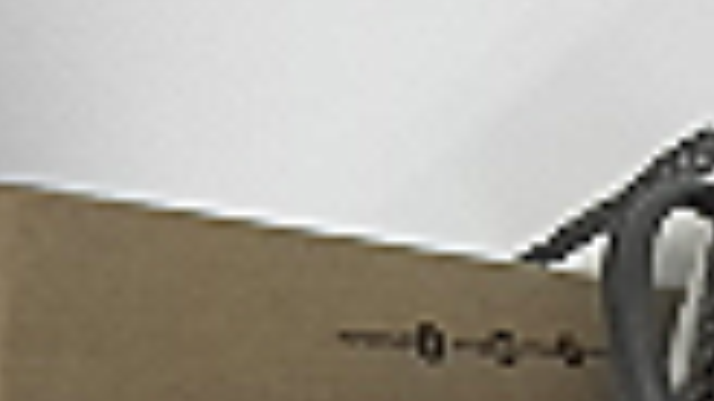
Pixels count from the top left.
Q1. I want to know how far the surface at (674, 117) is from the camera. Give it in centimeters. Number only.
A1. 35.0

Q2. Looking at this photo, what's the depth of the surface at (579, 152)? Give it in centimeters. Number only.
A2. 41.4

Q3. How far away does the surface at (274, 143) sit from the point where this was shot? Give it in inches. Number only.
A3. 25.0

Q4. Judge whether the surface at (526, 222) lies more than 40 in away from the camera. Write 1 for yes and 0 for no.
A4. 0

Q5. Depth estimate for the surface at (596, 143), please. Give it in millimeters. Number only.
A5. 401

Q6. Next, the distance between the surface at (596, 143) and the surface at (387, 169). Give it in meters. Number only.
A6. 0.187

